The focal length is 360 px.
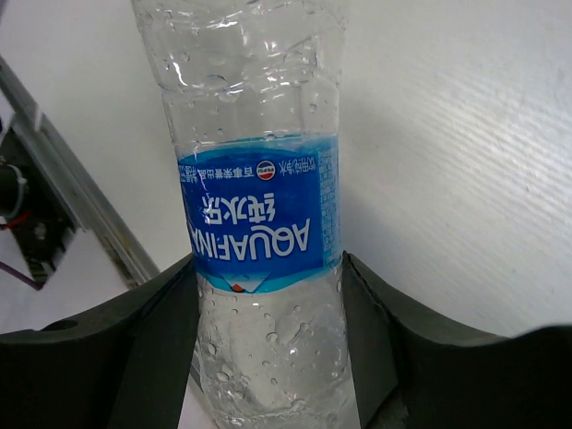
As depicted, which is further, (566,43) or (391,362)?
(566,43)

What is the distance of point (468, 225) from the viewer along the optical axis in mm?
201

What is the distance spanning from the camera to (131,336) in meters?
0.076

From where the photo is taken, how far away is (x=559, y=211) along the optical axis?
0.589 ft

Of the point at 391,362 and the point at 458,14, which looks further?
the point at 458,14

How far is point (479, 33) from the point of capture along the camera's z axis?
0.674 feet

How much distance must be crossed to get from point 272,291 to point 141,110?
30.9 cm

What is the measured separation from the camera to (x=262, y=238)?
0.355 ft

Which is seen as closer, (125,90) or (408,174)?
(408,174)

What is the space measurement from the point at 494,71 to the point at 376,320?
183 mm

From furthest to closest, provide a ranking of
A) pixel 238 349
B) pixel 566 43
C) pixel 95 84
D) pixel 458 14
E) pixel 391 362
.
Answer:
pixel 95 84 → pixel 458 14 → pixel 566 43 → pixel 238 349 → pixel 391 362

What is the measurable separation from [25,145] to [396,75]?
49.0 centimetres

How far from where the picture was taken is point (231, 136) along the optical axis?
0.418ft

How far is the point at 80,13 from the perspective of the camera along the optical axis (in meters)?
0.433

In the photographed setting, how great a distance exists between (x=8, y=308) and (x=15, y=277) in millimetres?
50

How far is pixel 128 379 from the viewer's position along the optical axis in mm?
74

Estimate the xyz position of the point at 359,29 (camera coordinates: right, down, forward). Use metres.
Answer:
(0.050, -0.125, 0.244)

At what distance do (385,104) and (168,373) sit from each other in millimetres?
200

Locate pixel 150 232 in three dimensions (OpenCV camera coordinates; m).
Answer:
(-0.127, 0.017, 0.340)

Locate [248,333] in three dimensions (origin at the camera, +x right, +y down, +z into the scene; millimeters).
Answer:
(-14, 43, 131)

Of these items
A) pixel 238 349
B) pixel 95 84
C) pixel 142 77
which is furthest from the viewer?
pixel 95 84

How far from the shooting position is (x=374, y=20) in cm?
23.9

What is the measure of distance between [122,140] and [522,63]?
347mm
